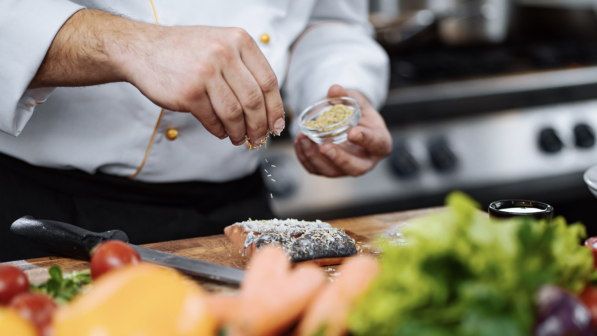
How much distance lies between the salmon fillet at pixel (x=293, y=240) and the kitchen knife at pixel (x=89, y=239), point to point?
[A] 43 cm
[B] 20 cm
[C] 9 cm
B
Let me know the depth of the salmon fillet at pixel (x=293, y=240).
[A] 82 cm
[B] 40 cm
A
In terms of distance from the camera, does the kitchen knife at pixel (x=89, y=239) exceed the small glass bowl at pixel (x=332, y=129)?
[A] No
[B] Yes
A
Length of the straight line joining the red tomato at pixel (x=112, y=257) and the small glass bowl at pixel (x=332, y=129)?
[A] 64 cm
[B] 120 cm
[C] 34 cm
C
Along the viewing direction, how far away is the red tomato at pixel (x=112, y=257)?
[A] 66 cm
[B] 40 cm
A
